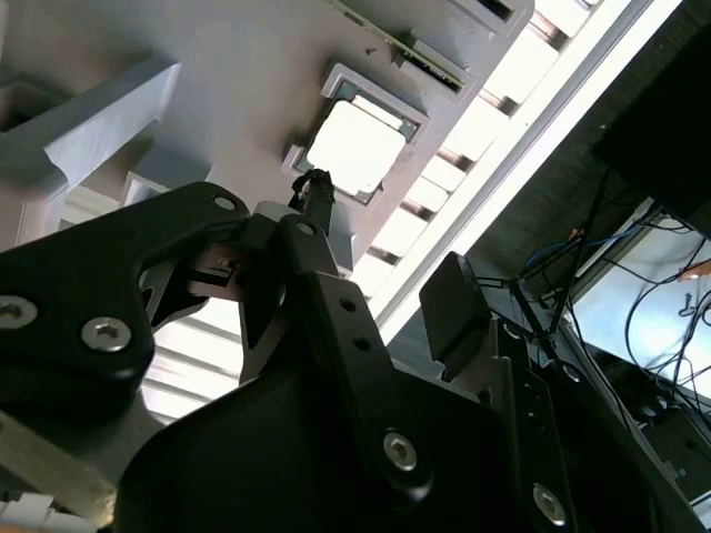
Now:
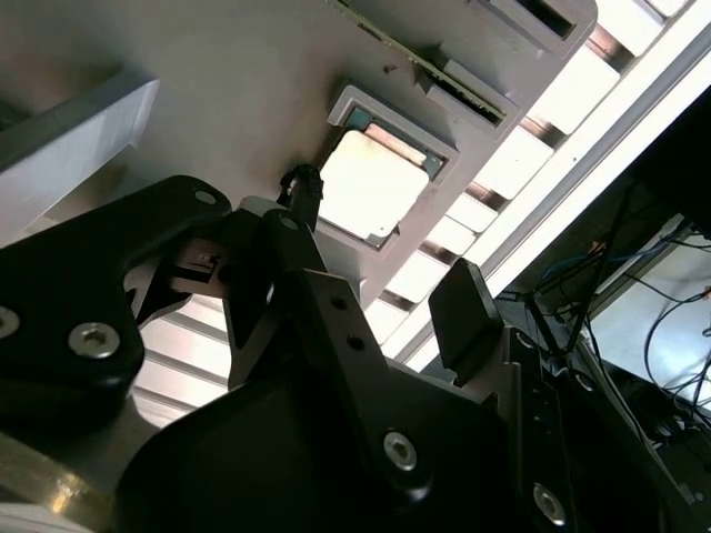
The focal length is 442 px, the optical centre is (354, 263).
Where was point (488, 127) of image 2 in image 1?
[451, 94]
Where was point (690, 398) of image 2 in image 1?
[670, 377]
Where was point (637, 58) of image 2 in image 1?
[570, 38]
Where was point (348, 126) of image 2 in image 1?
[338, 97]
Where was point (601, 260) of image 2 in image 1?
[580, 245]
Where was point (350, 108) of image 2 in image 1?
[339, 82]
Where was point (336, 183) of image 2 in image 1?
[328, 146]
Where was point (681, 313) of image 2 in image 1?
[658, 295]
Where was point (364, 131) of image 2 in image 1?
[351, 101]
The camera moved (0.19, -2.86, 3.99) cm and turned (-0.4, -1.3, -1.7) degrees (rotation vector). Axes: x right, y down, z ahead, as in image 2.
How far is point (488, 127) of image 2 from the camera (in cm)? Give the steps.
Match in image 1: (451, 94)
Lens distortion: small
With the camera's turn undone = (451, 94) rotated by (0.4, 1.3, 1.7) degrees = (467, 93)
Parallax in y = 93 - 127 = -34 px
Pixels from centre = 93 - 263 = -170 px
Depth = (focal length × move down - pixels from centre × move ahead) / parallax = (442 × (-2.86) - (-170) × 3.99) / (-34) = (-1264.12 - (-678.3)) / (-34) = -585.82 / (-34) = 17.2 cm
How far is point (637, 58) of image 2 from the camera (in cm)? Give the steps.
Match in image 1: (570, 38)
Lens distortion: small
With the camera's turn undone = (570, 38) rotated by (0.4, 1.3, 1.7) degrees = (590, 38)
Parallax in x = 590 - 637 = -47 px
Pixels from centre = 590 - 354 = 236 px
Depth = (focal length × move right - pixels from centre × move ahead) / parallax = (442 × 0.19 - 236 × 3.99) / (-47) = (83.98 - 941.64) / (-47) = -857.66 / (-47) = 18.2 cm
